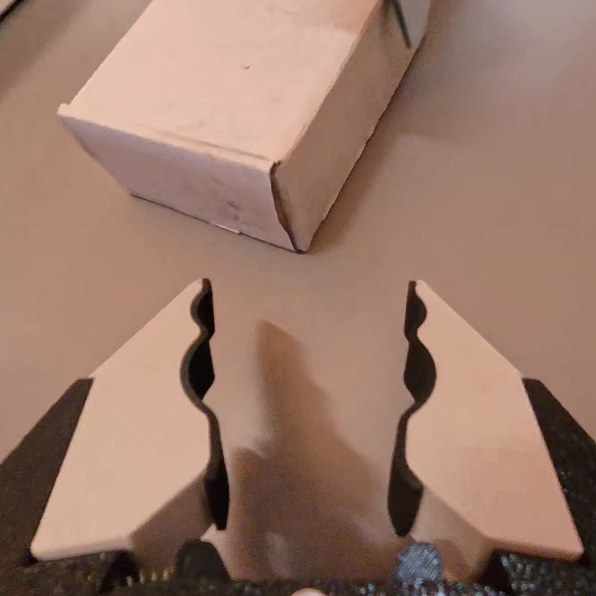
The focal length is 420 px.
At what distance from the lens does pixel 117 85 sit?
0.610ft

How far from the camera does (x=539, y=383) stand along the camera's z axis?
8.9cm

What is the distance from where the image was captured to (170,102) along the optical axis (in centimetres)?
17.5

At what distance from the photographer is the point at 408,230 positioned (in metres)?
0.191

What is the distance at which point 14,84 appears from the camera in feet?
0.967

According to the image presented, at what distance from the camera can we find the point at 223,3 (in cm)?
19.5

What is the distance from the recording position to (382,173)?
0.683ft

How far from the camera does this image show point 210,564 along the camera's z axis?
0.056 m

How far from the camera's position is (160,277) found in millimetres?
206

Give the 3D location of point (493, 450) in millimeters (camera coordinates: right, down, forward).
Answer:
(35, 28, 73)

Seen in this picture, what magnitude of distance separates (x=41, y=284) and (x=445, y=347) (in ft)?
0.666

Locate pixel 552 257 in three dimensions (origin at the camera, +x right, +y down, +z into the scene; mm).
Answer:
(106, -15, 173)

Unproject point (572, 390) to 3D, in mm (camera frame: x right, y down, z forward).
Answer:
(101, 35, 149)
